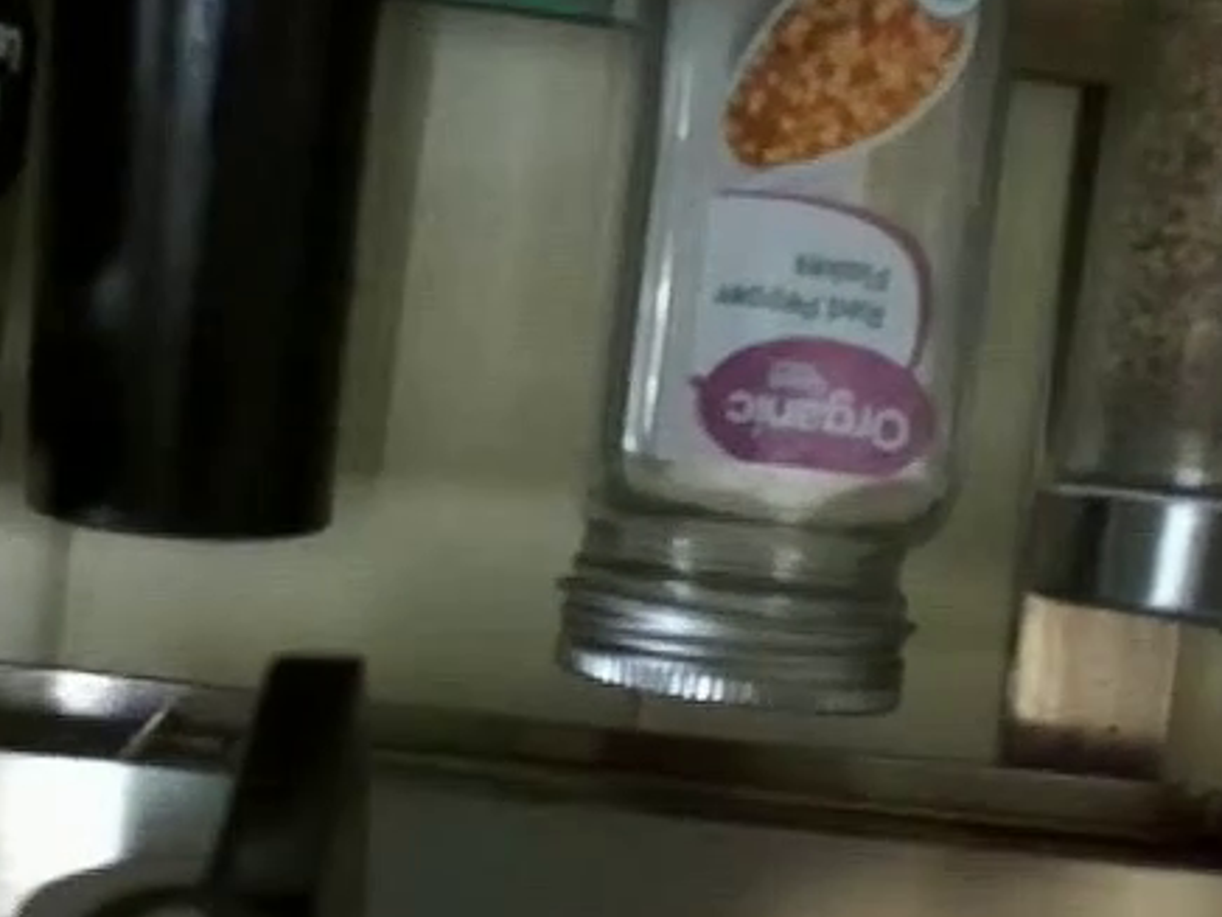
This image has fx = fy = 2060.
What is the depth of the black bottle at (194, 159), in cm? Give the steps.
Physical span ≈ 3.5 cm
Edges: (45, 145), (360, 176)
Apparent span = √((360 − 45)² + (176 − 145)²) = 317 px
Depth = focal length × physical span / apparent span = 2060 × 3.5 / 317 = 22.7 cm
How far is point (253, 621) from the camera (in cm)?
29.1
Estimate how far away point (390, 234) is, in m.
0.292
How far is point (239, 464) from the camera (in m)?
0.229
